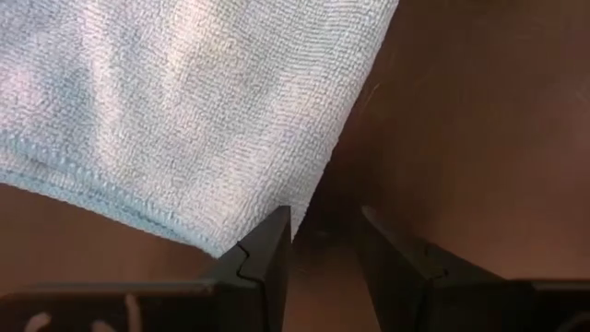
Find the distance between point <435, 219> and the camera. 12.1 cm
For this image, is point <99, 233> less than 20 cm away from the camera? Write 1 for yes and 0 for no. 1
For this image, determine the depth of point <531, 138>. 12.2 cm
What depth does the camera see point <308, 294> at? 12.0 cm
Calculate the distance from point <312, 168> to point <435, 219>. 5.6 cm
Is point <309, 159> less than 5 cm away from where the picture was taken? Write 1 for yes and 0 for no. 0
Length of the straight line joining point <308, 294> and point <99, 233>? 8.7 cm
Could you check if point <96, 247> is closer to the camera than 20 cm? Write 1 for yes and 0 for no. 1
